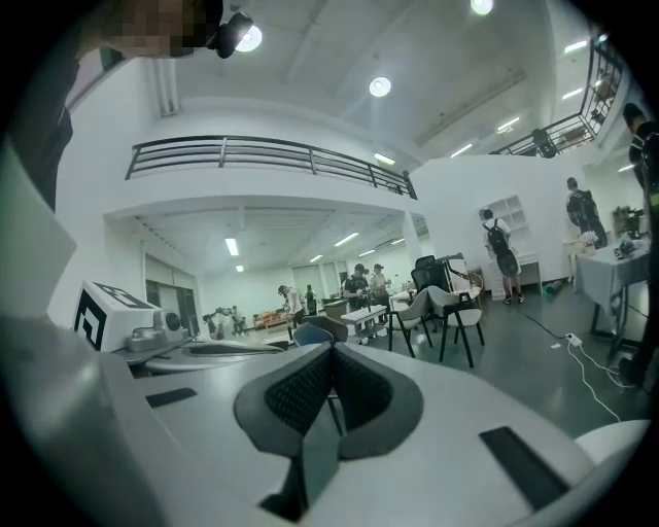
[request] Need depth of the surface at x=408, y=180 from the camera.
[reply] about 418 centimetres
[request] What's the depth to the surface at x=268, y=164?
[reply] about 225 centimetres
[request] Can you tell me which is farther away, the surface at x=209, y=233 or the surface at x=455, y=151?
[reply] the surface at x=455, y=151
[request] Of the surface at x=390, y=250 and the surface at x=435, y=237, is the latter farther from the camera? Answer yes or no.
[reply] no
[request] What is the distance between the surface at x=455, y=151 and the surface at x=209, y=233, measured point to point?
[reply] about 1037 centimetres
